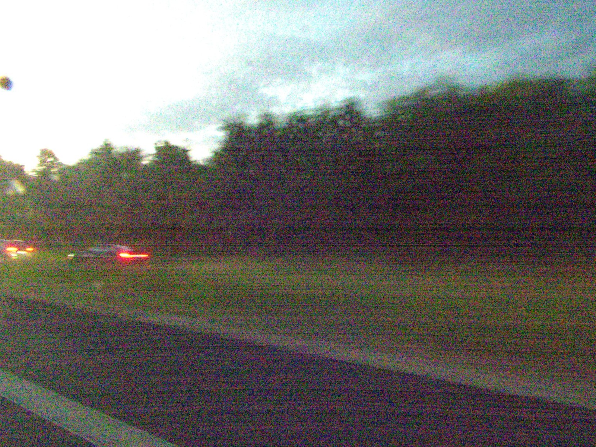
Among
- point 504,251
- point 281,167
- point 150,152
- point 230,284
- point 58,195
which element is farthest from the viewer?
point 150,152

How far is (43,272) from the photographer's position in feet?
37.7

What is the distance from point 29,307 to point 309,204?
20.3 metres

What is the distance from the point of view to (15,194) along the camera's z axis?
130 feet

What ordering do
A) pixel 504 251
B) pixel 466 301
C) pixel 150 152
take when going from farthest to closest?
pixel 150 152 > pixel 504 251 > pixel 466 301

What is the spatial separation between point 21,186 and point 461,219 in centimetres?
4522

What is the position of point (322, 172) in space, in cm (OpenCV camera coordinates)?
(181, -364, 2734)

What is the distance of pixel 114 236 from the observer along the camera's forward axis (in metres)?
31.7

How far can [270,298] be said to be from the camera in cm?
743

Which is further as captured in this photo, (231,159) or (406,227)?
(231,159)

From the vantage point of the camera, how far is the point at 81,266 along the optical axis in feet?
41.1

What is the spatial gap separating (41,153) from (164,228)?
71.1ft

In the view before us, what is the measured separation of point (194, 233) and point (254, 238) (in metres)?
5.20

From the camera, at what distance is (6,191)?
4034 centimetres

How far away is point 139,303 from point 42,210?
3376 centimetres

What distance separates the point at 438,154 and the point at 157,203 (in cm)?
2239

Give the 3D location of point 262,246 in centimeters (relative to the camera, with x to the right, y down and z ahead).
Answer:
(-262, 157, 2645)

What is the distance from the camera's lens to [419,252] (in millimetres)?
23230

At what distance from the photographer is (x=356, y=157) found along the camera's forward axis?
30.0 metres

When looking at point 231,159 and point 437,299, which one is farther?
point 231,159

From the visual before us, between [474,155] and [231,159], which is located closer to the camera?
[474,155]

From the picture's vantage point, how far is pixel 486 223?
22.7 metres

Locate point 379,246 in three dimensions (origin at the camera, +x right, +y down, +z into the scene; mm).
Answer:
(5429, 1469, 24764)
